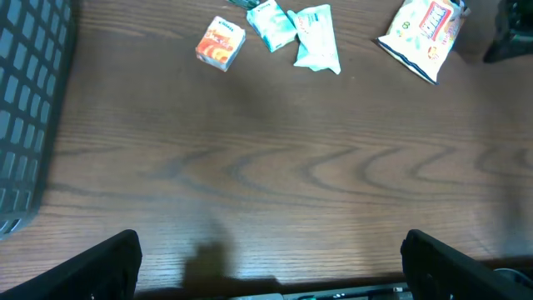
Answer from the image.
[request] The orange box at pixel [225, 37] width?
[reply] 0.056 m.
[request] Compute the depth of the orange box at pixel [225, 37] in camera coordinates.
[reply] 0.421 m.
